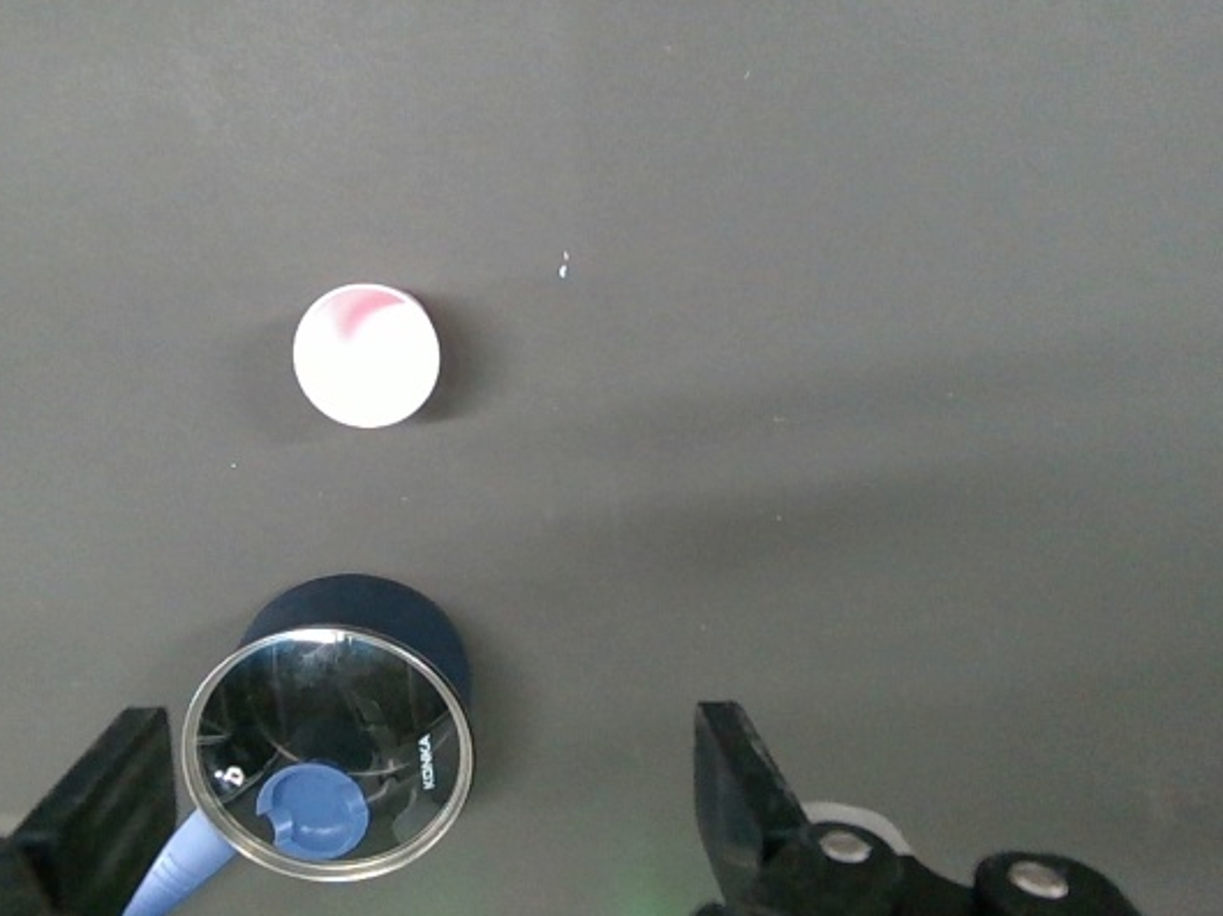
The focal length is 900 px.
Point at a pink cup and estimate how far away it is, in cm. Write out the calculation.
Position in the image: (366, 357)
Edges: (294, 357), (440, 357)
Size in the image = 440 - 294 = 146 px
True size: about 7.6 cm
Distance = focal length * true size / size in the image = 900 * 7.6 / 146 = 46.8 cm
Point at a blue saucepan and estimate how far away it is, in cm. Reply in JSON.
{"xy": [350, 623], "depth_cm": 51.3}
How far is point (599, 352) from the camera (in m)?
0.548
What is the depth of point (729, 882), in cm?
12.9
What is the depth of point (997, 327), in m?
0.541
